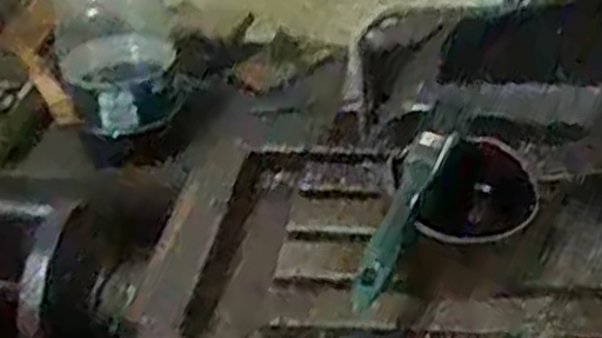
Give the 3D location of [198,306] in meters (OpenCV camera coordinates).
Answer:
(-0.068, 0.092, 0.621)

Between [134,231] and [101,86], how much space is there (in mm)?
260

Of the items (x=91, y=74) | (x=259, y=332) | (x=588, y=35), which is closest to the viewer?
(x=259, y=332)

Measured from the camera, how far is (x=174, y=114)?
1.542 meters

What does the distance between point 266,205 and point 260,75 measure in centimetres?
98.7

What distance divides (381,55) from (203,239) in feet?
1.069

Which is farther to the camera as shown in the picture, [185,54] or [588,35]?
[185,54]

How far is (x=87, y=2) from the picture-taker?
1.434 meters

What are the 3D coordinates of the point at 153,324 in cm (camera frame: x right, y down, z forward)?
(-9.4, 10.0, 60.3)

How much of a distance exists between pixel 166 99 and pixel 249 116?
165mm

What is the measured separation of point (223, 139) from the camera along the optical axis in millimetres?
1586

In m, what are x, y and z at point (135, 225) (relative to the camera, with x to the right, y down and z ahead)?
(-0.273, 0.094, 1.562)

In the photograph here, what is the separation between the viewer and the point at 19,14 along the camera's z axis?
1.777 metres

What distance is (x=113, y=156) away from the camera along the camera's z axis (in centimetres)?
151.1

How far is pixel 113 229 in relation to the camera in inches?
61.33

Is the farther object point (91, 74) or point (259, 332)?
point (91, 74)

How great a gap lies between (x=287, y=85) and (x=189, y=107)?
0.653 feet

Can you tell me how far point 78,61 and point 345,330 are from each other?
98.3cm

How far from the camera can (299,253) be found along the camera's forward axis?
649mm

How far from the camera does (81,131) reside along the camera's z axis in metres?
1.495

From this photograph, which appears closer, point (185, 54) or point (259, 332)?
point (259, 332)

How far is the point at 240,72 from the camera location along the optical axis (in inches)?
65.36

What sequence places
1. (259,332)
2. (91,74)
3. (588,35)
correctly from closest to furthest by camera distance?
(259,332)
(588,35)
(91,74)
